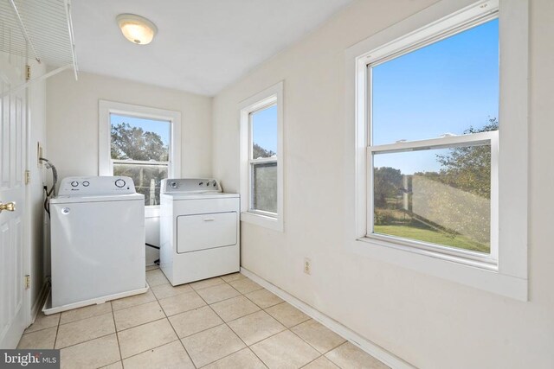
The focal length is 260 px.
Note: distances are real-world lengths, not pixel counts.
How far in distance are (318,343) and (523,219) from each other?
1.39m

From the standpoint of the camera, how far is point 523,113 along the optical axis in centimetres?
106

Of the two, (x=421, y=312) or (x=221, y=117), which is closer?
(x=421, y=312)

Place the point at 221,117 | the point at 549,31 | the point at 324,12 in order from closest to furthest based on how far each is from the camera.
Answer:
the point at 549,31 → the point at 324,12 → the point at 221,117

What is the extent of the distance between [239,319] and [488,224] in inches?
71.0

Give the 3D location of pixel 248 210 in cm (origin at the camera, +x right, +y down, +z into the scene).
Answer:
(-34, 31, 309)

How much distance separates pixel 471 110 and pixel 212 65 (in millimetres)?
2353

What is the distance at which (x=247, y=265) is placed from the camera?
300cm

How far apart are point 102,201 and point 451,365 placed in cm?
278

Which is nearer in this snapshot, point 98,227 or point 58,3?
point 58,3

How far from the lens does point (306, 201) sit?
215 centimetres

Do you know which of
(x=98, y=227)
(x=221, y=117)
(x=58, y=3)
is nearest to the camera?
(x=58, y=3)

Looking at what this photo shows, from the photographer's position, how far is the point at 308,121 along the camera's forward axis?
2125 mm

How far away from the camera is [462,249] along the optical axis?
133 cm

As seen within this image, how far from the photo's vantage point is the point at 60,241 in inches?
85.7

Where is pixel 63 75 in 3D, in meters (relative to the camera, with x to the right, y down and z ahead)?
(-2.31, -1.18, 2.77)

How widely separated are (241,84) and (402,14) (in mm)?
1953

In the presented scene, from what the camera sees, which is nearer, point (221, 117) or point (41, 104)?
point (41, 104)

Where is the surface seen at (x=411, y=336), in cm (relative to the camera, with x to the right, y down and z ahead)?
(76, 86, 146)

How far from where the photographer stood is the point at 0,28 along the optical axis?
1.37m

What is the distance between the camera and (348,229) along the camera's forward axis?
1.79 meters

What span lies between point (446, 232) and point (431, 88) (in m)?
0.82

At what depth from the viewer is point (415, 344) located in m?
1.44
